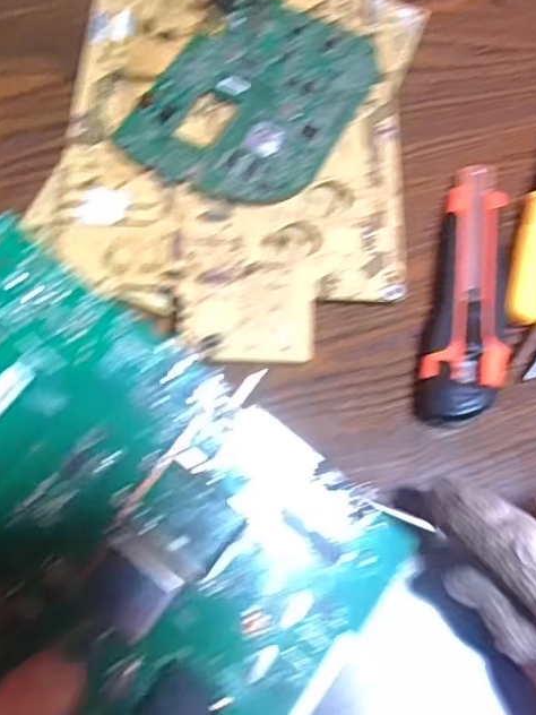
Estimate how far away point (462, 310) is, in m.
0.345
